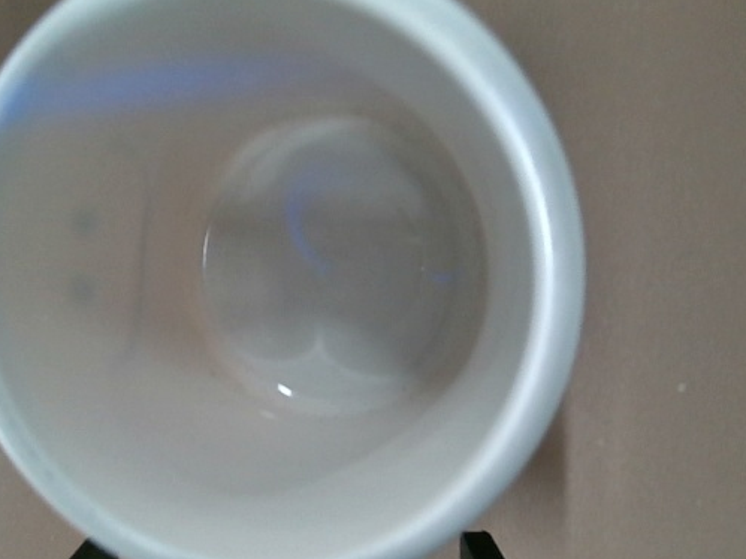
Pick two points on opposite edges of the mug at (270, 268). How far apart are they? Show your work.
Actual size: about 9.9 cm
Edges: (31, 29), (497, 495)
Size in the image = sqrt((497 - 31)^2 + (495 - 29)^2) = 659 px
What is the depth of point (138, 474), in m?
0.102
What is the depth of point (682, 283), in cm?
15.2
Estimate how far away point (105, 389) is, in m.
0.113
